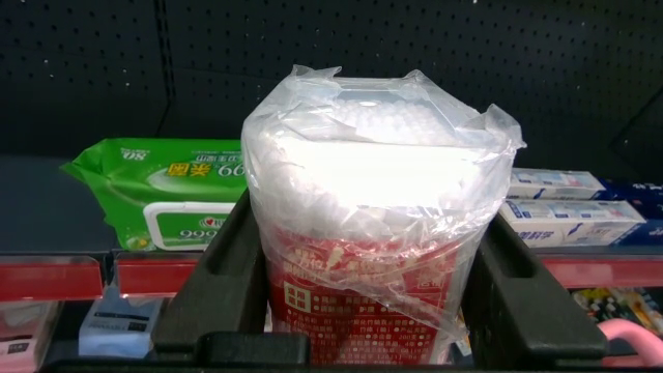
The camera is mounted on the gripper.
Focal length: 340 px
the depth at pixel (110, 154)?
25.9 cm.
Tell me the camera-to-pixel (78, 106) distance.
45.8 cm.
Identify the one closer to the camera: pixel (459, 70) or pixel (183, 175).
Pixel (183, 175).
